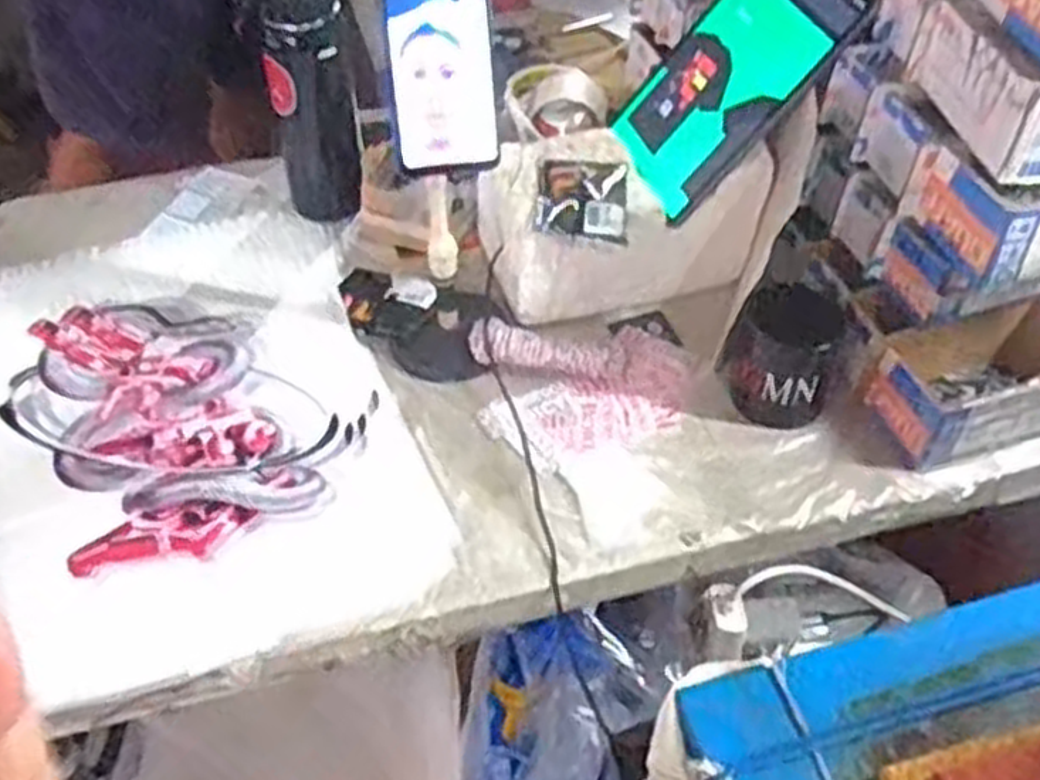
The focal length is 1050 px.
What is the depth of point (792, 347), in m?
0.857
